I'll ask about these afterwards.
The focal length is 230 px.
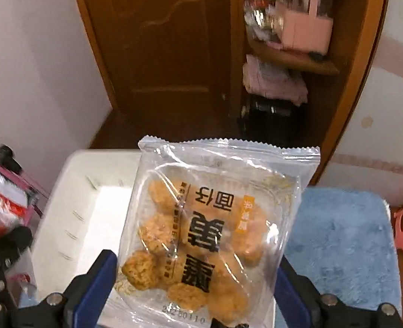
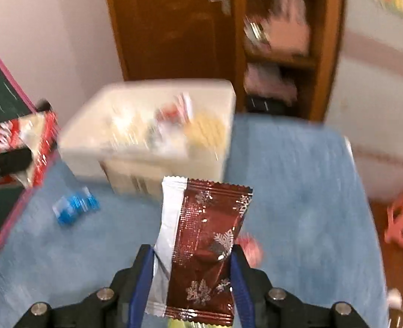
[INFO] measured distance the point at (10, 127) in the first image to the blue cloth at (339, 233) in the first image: 113.5 cm.
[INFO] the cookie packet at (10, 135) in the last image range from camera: 14.3 cm.
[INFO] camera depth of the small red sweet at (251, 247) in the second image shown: 27.2 cm.
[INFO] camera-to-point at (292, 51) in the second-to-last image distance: 69.3 cm.
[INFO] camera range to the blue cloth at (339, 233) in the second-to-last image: 32.2 cm.
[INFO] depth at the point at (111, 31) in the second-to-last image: 114.8 cm.
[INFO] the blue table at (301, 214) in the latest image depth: 33.6 cm.
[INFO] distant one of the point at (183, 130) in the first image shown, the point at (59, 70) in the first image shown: The point at (183, 130) in the first image shown.
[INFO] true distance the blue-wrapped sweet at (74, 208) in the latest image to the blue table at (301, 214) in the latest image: 37.8 cm.
